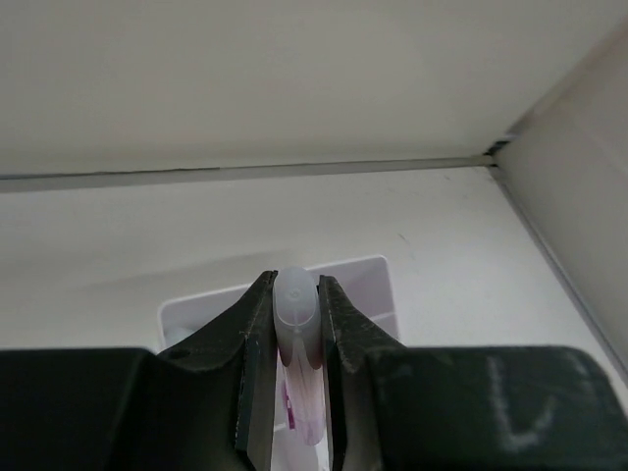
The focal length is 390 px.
* **deeper object, the spot at pixel [21, 109] vs the spot at pixel [297, 258]:** The spot at pixel [297, 258].
* **the spot at pixel [329, 269] / the spot at pixel [553, 178] distance:** 58 centimetres.
* **the spot at pixel [329, 269] z distance from camera:** 32 centimetres.
* **the spot at pixel [220, 321] distance from viewpoint:** 9 centimetres.
* **range to the spot at pixel [553, 178]:** 70 centimetres.
* **distance from camera to the spot at pixel [445, 61]:** 48 centimetres.
* **line length the spot at pixel [437, 235] to the spot at pixel [297, 258]:** 23 centimetres.
* **the spot at pixel [445, 61] ↔ the spot at pixel [21, 109] distance:** 46 centimetres.
